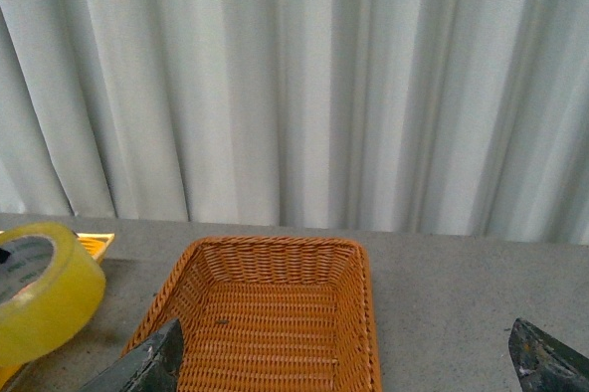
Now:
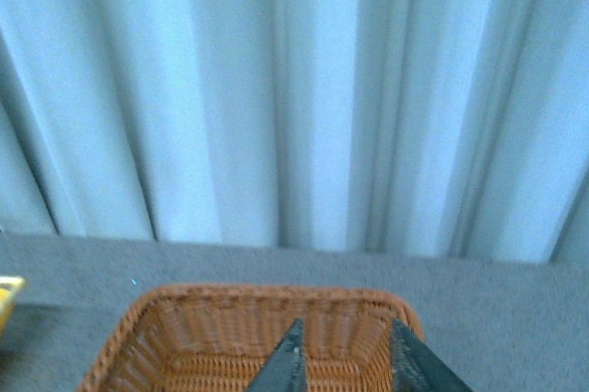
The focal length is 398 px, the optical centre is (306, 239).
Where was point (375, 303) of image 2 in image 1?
[342, 246]
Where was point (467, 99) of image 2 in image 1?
[404, 120]
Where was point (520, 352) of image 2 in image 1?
[440, 284]
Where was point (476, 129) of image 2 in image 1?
[413, 139]
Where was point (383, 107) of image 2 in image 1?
[351, 125]
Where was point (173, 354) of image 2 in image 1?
[212, 281]
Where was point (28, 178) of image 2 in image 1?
[101, 175]
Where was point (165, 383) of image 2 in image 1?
[208, 296]
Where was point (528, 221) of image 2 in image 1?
[455, 203]
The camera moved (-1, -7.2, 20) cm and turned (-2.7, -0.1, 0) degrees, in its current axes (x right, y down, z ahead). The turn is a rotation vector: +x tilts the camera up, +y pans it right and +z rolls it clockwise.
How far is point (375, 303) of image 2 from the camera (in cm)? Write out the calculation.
In image 1: (342, 246)
Lens distortion: small
With the camera's turn undone = (342, 246) rotated by (2.7, 0.1, 0) degrees = (343, 227)
Parallax in y = 227 - 303 = -76 px
Pixels from centre = 227 - 239 = -12 px
Depth = (focal length * move down - pixels from centre * move ahead) / parallax = (398 * (-7.2) - (-12) * 20) / (-76) = (-2865.6 - (-240)) / (-76) = -2625.6 / (-76) = 34.5 cm
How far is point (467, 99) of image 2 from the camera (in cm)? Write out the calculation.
In image 1: (404, 120)
Lens distortion: small
With the camera's turn undone = (404, 120) rotated by (2.7, 0.1, 0) degrees = (406, 99)
Parallax in x = 406 - 467 = -61 px
Pixels from centre = 406 - 306 = 100 px
Depth = (focal length * move right - pixels from centre * move ahead) / parallax = (398 * (-1) - 100 * 20) / (-61) = (-398 - 2000) / (-61) = -2398 / (-61) = 39.3 cm
